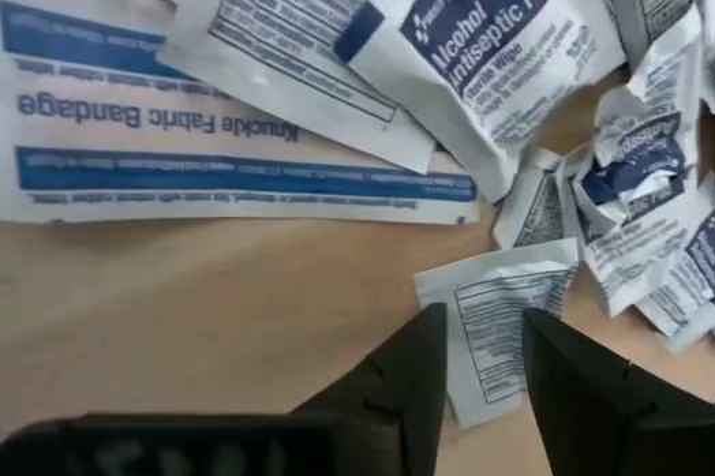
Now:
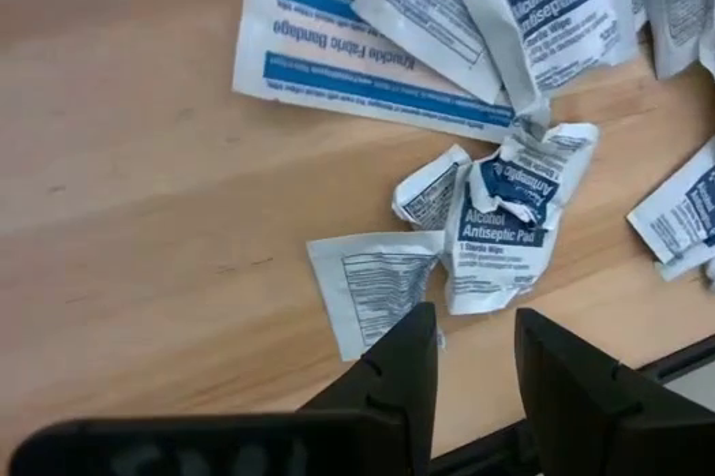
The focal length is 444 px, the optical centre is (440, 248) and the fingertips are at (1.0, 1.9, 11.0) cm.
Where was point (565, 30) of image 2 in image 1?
[517, 62]
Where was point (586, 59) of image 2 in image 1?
[555, 90]
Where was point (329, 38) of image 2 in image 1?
[144, 112]
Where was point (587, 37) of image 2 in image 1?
[550, 62]
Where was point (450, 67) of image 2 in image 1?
[354, 131]
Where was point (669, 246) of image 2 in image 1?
[672, 315]
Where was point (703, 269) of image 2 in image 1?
[711, 331]
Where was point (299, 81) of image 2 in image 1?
[98, 184]
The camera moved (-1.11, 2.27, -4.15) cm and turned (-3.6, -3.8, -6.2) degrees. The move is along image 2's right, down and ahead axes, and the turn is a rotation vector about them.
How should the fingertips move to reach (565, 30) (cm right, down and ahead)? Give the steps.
Same point in image 1: (517, 62)
Lens distortion: small, but the point shifts too little to triangulate reliably
Estimated depth ≈ 12.9 cm
Right of the camera = (x − centre x) × depth ÷ focal length = (565 − 440) × 12.9 ÷ 444 = 3.6 cm
Down from the camera = (y − centre y) × depth ÷ focal length = (30 − 248) × 12.9 ÷ 444 = -6.3 cm
Offset = (right, down, depth) − fingertips = (3.6, -6.3, 12.9) − (1.0, 1.9, 11.0) = (2.6, -8.2, 1.9) cm
Between the fingers? no
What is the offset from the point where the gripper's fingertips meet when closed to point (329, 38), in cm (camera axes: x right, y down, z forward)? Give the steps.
Same point in image 1: (144, 112)
Lens distortion: small
Corrected for the turn = (144, 112) rotated by (3.6, 3.8, 6.2) degrees = (196, 58)
Shift in x = 196 − 329 = -133 px
Pixels from centre = 196 − 440 = -244 px
Depth = (focal length × move right − pixels from centre × move ahead) ÷ shift = (444 × (-1.11) − (-244) × (-4.15)) ÷ (-133) = (-492.84 − 1012.6) ÷ (-133) = -1505.44 ÷ (-133) = 11.3 cm
Right of the camera = (x − centre x) × depth ÷ focal length = (329 − 440) × 11.3 ÷ 444 = -2.8 cm
Down from the camera = (y − centre y) × depth ÷ focal length = (38 − 248) × 11.3 ÷ 444 = -5.3 cm
Offset = (right, down, depth) − fingertips = (-2.8, -5.3, 11.3) − (1.0, 1.9, 11.0) = (-3.8, -7.2, 0.3) cm
Between the fingers? no
